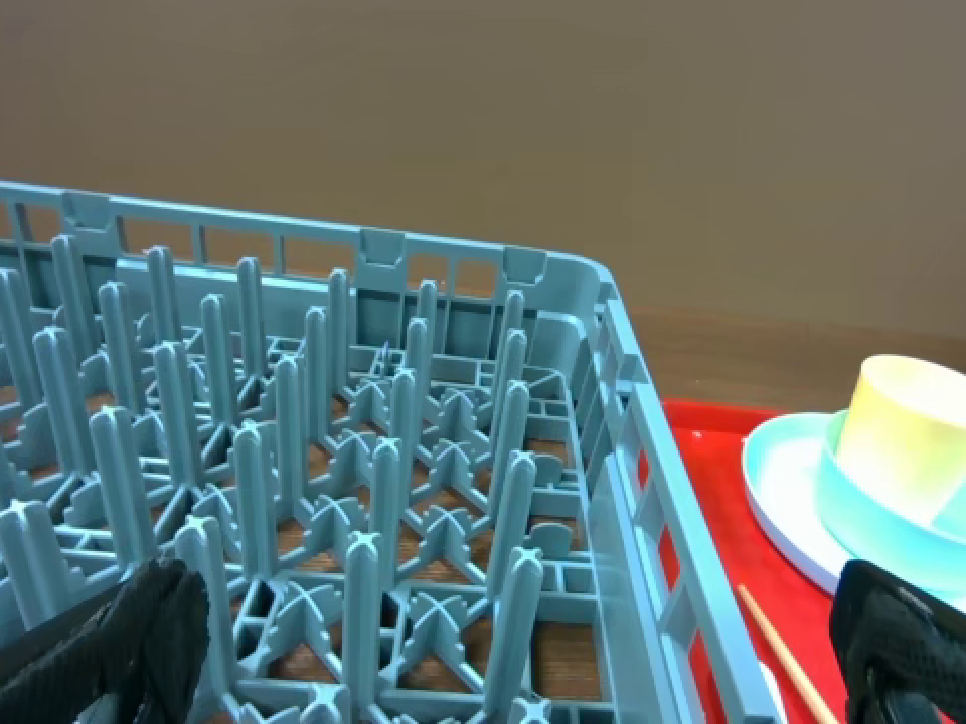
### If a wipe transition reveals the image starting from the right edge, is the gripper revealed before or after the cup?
After

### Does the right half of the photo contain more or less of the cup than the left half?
More

